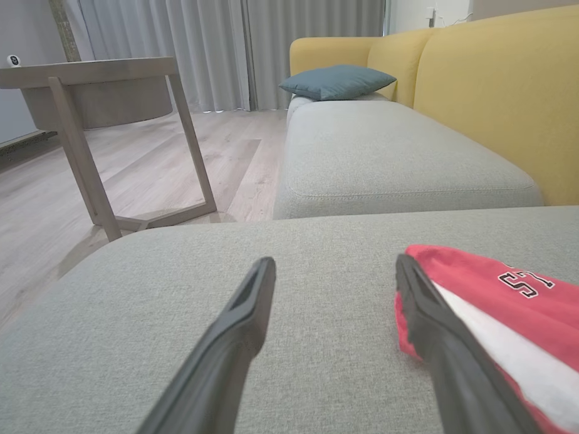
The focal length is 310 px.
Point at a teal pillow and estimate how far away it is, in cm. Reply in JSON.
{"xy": [343, 82], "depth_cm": 154.3}
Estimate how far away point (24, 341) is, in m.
0.250
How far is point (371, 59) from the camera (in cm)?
236.3
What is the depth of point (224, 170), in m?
1.706
